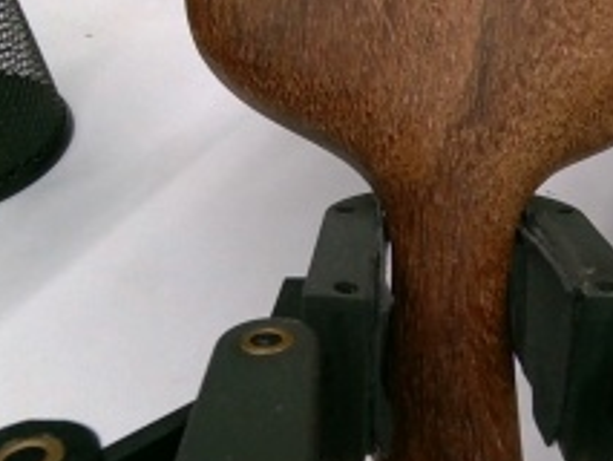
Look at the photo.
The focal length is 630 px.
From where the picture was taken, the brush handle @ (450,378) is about 8.2 cm away.
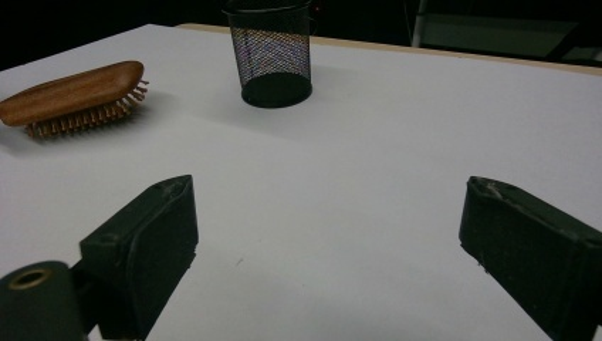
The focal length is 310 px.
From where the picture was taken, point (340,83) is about 37.2 cm away.
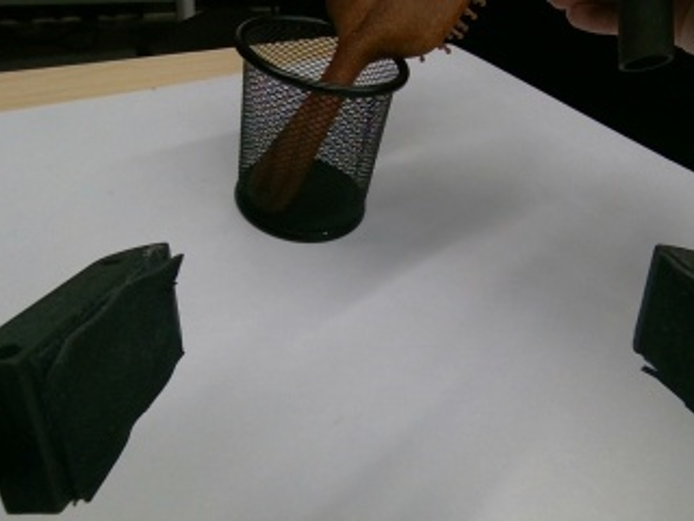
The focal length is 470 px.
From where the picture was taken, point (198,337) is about 22.2 cm away.
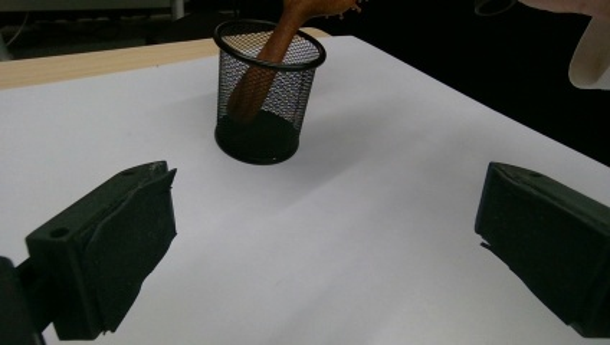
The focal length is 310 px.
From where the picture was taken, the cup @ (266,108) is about 25.0 cm away.
